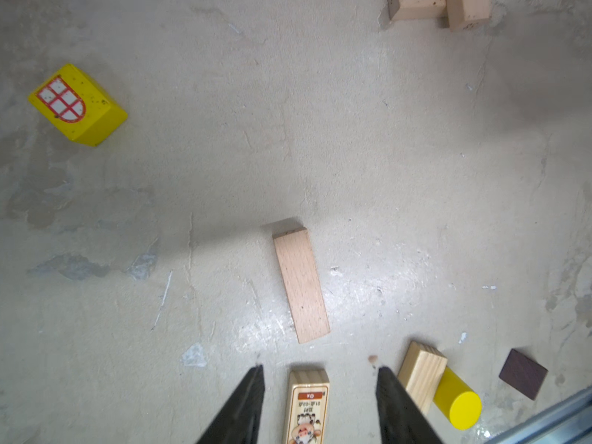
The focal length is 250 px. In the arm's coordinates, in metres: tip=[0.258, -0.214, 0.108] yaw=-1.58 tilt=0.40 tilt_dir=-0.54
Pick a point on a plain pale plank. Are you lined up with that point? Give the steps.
Plain pale plank: at (294, 250)
Where the gripper would land: (293, 276)
Gap right in the picture ≈ 0.001 m
Gap up in the picture ≈ 0.017 m
Picture right, in the arm's axes = (cos(yaw), sin(yaw)) = (cos(-1.58), sin(-1.58)) = (-0.009, -1.000)
Picture up, in the arm's axes = (-sin(yaw), cos(yaw)) = (1.000, -0.009)
Move = gap right × picture right + gap up × picture up = 0.001 × (-0.009, -1.000) + 0.017 × (1.000, -0.009) = (0.017, -0.001) m
Target = tip + move = (0.258, -0.214) + (0.017, -0.001) = (0.275, -0.215) m
Distance to move = √(0.017² + (-0.001)²) = 0.017 m
Lined up (within 0.02 m)? 0.017 < 0.02, so yes
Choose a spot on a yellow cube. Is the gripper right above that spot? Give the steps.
Yellow cube: at (69, 99)
Where the gripper would land: (293, 276)
Gap right in the picture ≈ -0.121 m
Gap up in the picture ≈ 0.104 m
Picture right, in the arm's axes = (cos(yaw), sin(yaw)) = (cos(-1.58), sin(-1.58)) = (-0.009, -1.000)
Picture up, in the arm's axes = (-sin(yaw), cos(yaw)) = (1.000, -0.009)
Move = gap right × picture right + gap up × picture up = -0.121 × (-0.009, -1.000) + 0.104 × (1.000, -0.009) = (0.105, 0.120) m
Target = tip + move = (0.258, -0.214) + (0.105, 0.120) = (0.363, -0.094) m
Distance to move = √(0.105² + 0.120²) = 0.159 m
Lined up (within 0.02 m)? 0.159 ≥ 0.02, so no
